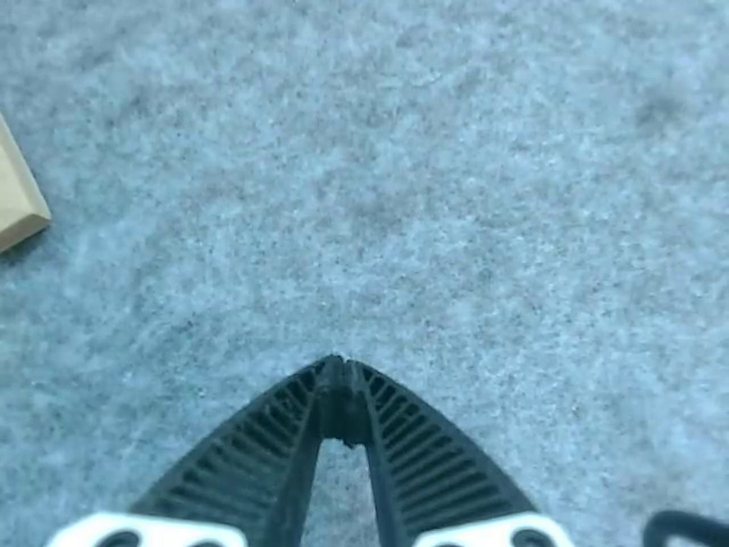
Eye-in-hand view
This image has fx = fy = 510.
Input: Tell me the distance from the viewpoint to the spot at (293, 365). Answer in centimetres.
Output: 13.5 cm
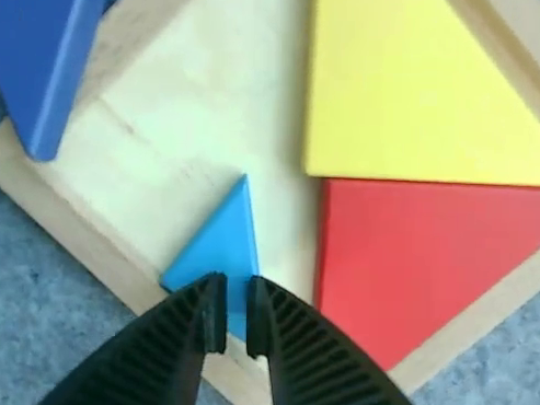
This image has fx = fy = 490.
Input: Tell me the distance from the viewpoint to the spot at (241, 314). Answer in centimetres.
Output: 12.4 cm
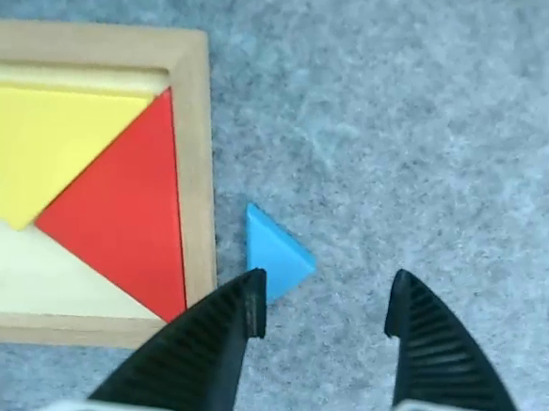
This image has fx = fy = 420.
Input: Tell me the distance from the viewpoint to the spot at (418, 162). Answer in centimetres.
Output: 13.9 cm
